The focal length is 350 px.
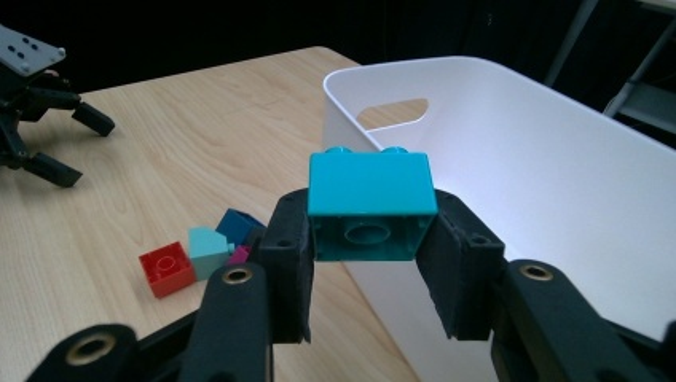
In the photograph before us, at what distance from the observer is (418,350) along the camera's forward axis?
0.221m

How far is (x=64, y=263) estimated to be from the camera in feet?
0.926

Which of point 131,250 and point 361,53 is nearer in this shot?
point 131,250

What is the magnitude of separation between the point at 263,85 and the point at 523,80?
391 millimetres

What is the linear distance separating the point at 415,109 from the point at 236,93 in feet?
0.917

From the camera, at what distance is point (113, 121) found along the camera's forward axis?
0.439 meters

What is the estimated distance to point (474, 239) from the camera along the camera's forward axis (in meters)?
0.075

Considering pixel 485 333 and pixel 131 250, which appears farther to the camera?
pixel 131 250

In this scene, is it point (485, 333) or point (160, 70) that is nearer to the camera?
point (485, 333)

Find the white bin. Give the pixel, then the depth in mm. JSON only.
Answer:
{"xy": [510, 126], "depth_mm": 312}

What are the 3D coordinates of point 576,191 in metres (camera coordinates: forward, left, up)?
(0.277, -0.193, 0.000)

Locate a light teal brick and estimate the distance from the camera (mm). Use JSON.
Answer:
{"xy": [208, 247], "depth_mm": 272}

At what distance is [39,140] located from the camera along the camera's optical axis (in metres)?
0.396

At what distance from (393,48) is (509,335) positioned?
166.7cm

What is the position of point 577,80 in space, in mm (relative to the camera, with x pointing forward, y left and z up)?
(1812, -1274, 592)

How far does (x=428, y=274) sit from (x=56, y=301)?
0.964 ft

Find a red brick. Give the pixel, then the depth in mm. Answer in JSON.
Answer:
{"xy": [166, 268], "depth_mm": 275}

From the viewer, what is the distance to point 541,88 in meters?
0.282

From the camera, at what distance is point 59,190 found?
13.47 inches

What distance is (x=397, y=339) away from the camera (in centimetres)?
24.3
